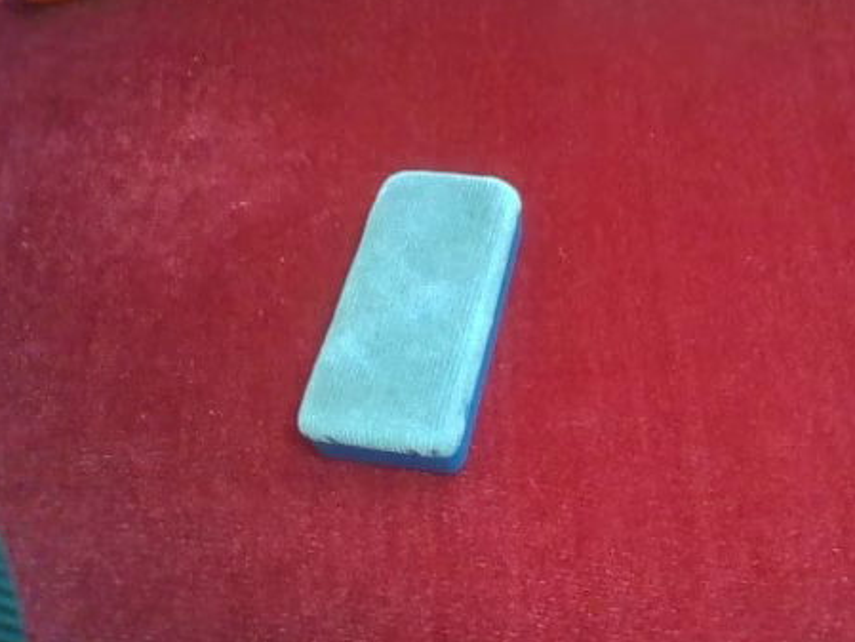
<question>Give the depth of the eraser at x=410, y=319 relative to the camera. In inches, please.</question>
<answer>15.7 inches</answer>
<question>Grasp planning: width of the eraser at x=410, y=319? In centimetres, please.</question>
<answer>5.6 centimetres</answer>
